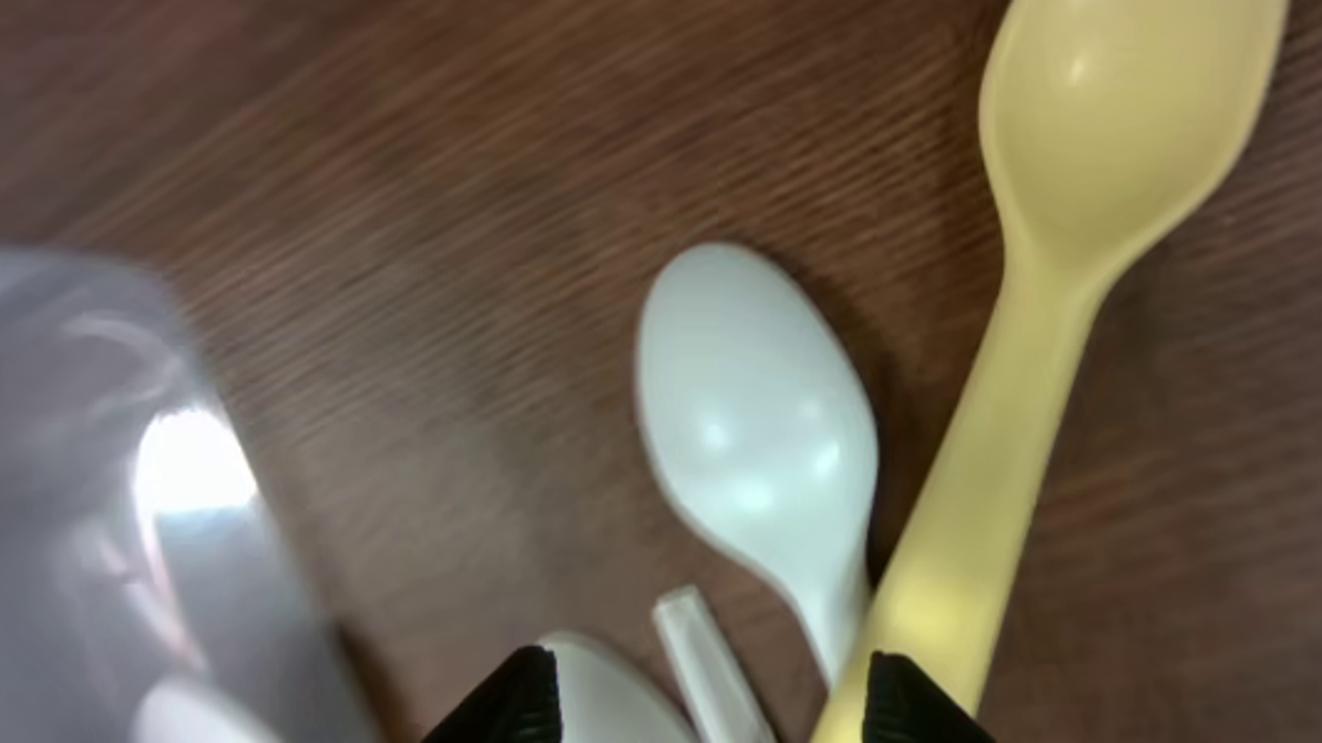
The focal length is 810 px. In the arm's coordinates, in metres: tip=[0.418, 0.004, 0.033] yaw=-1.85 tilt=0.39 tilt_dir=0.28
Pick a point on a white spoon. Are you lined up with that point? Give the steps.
White spoon: pixel (759, 433)
Going straight down, the gripper lands at: (761, 580)
Gap right in the picture ~ 0.001 m
Gap up in the picture ~ 0.025 m
Picture right, in the arm's axes = (cos(yaw), sin(yaw)) = (cos(-1.85), sin(-1.85)) = (-0.276, -0.961)
Picture up, in the arm's axes = (-sin(yaw), cos(yaw)) = (0.961, -0.276)
Move = gap right * picture right + gap up * picture up = 0.001 * (-0.276, -0.961) + 0.025 * (0.961, -0.276) = (0.024, -0.008) m
New position = tip + move = (0.418, 0.004) + (0.024, -0.008) = (0.442, -0.004) m
Length of the move = sqrt(0.024**2 + (-0.008)**2) = 0.025 m
Lined up (within 0.02 m)? 0.025 >= 0.02, so no
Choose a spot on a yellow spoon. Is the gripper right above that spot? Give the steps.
Yellow spoon: pixel (1141, 33)
Going straight down, the gripper lands at: (761, 580)
Gap right in the picture ~ 0.052 m
Gap up in the picture ~ 0.081 m
Picture right, in the arm's axes = (cos(yaw), sin(yaw)) = (cos(-1.85), sin(-1.85)) = (-0.276, -0.961)
Picture up, in the arm's axes = (-sin(yaw), cos(yaw)) = (0.961, -0.276)
Move = gap right * picture right + gap up * picture up = 0.052 * (-0.276, -0.961) + 0.081 * (0.961, -0.276) = (0.063, -0.072) m
New position = tip + move = (0.418, 0.004) + (0.063, -0.072) = (0.481, -0.068) m
Length of the move = sqrt(0.063**2 + (-0.072)**2) = 0.096 m
Lined up (within 0.02 m)? 0.096 >= 0.02, so no
